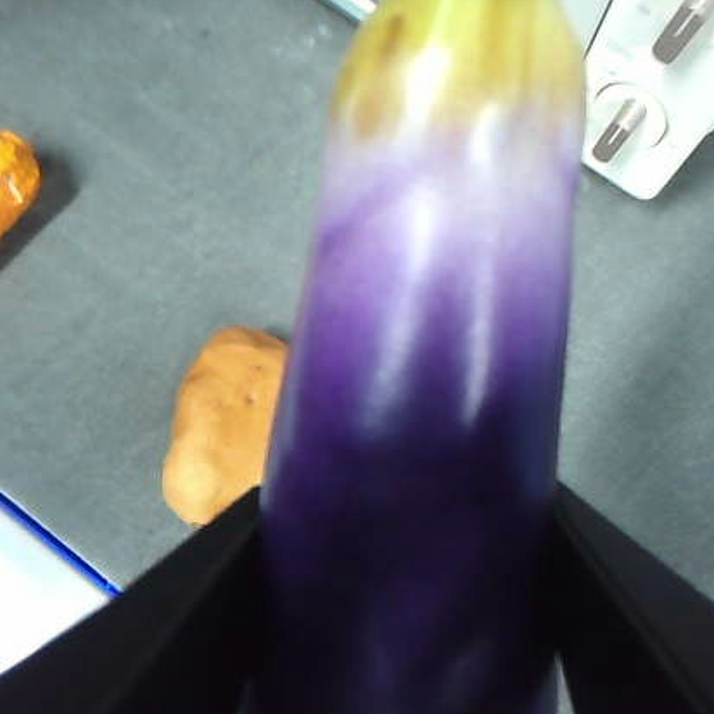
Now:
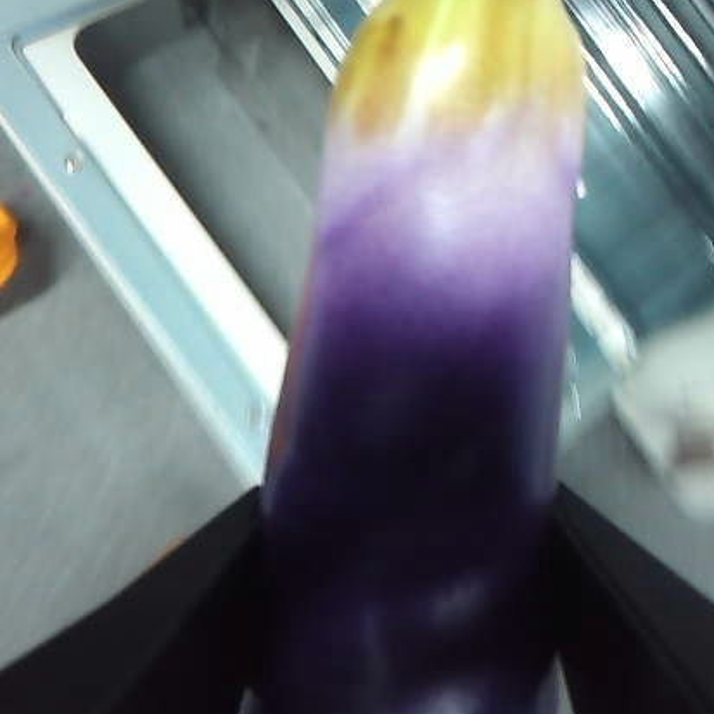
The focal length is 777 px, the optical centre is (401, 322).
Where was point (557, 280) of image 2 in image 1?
moved
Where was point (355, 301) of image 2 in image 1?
moved
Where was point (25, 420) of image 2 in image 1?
[84, 293]
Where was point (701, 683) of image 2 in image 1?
on the gripper
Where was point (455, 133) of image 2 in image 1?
moved
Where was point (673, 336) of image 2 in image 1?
hidden
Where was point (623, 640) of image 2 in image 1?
on the gripper
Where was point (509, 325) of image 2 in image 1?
moved
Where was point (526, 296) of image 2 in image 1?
moved
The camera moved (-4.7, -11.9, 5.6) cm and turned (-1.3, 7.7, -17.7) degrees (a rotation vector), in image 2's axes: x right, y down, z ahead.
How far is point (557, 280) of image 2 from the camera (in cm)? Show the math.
Match in image 1: it moved, so can't triangulate
Depth ~ 10.7 cm
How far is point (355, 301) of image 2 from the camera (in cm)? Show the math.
Match in image 1: it moved, so can't triangulate
Depth ~ 10.4 cm
